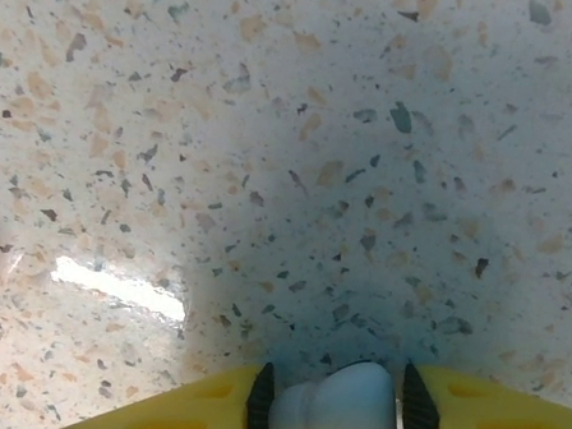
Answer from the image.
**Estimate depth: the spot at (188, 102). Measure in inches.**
3.3 inches

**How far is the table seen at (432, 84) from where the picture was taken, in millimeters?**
78 millimeters

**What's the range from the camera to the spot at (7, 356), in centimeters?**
10.0 centimeters

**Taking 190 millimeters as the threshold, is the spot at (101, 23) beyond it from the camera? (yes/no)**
no

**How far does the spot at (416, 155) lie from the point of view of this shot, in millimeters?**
81 millimeters

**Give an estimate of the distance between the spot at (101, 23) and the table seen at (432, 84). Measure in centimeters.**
5.4 centimeters

